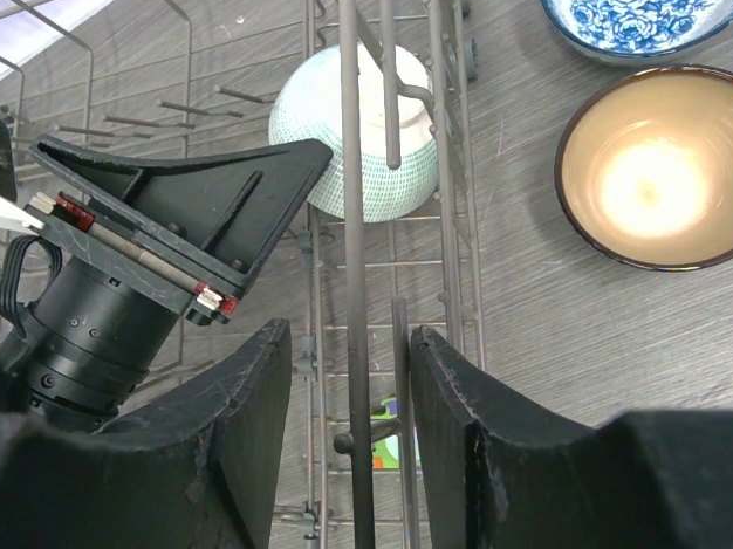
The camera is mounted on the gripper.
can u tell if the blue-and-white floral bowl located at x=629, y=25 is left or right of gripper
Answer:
right
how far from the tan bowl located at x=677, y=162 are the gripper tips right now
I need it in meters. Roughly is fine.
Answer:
0.26
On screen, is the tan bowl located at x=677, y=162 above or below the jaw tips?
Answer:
above
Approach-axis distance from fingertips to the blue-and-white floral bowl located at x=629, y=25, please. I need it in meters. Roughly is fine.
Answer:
0.25
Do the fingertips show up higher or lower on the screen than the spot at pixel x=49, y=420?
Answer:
higher
